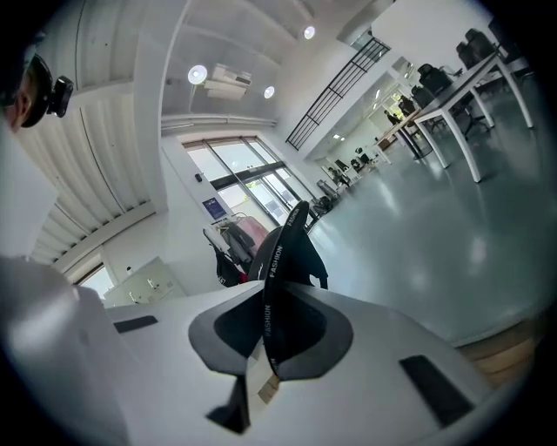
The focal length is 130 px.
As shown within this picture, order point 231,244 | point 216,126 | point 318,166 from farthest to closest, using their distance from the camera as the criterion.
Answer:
point 318,166 > point 216,126 > point 231,244

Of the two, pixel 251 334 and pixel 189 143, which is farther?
pixel 189 143

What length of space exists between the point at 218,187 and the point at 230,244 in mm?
1954

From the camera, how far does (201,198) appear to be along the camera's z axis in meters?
2.48

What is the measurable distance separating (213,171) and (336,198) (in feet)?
15.70

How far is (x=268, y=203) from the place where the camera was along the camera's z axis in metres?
3.92

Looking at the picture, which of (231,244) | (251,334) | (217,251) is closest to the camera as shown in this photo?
(251,334)

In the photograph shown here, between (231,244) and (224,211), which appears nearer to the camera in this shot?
(231,244)

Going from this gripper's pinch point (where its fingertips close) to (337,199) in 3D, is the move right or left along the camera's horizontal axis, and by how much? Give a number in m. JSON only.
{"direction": "right", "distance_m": 2.611}

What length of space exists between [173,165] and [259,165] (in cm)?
279.3

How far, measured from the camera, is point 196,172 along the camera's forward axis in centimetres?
270.7

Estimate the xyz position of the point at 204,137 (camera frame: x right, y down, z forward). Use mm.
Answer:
(-2353, -2744, 3745)

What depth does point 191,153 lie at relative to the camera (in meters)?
3.40

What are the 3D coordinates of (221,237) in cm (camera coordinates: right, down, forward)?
(-75.3, 26.7, 178.4)

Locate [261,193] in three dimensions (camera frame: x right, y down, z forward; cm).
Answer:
(-40.5, -75.5, 398.3)

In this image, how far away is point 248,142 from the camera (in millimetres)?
5112

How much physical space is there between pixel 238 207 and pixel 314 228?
2355 millimetres

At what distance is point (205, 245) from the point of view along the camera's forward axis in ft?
6.94

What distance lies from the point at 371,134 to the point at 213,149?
25.649 feet

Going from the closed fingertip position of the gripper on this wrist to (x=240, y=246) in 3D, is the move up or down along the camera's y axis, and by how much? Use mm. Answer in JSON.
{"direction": "down", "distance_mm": 353}

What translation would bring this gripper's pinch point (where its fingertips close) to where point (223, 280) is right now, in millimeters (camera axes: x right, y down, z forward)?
(-620, 697, 1358)

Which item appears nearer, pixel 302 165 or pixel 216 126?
pixel 216 126

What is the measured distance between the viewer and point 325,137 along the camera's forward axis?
5.33 metres

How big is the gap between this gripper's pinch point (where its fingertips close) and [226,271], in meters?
1.64

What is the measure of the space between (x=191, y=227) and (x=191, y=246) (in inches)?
14.01

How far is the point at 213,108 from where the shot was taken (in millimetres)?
3607

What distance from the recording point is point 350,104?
3863 millimetres
